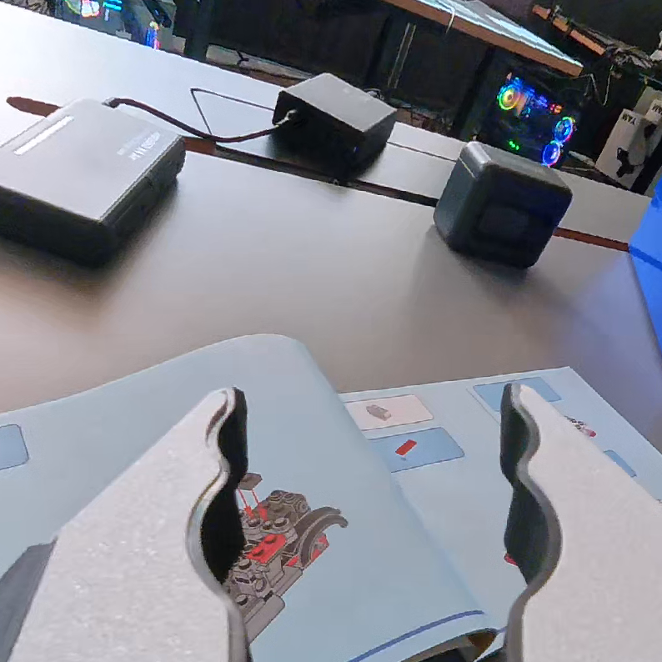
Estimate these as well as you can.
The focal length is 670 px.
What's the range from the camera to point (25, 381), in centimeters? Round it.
24

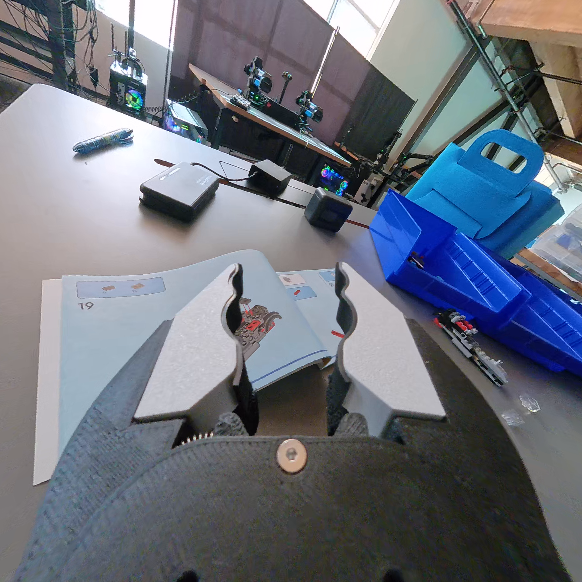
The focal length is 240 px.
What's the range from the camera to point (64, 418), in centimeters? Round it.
12

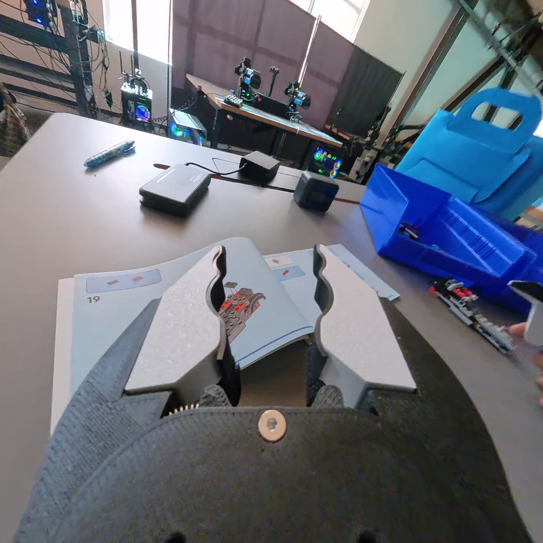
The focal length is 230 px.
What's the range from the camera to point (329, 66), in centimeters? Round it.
338

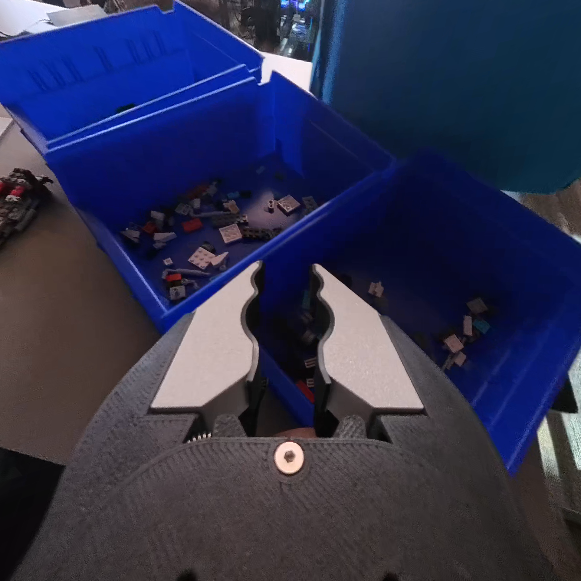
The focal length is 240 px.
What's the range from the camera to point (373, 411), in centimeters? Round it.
6

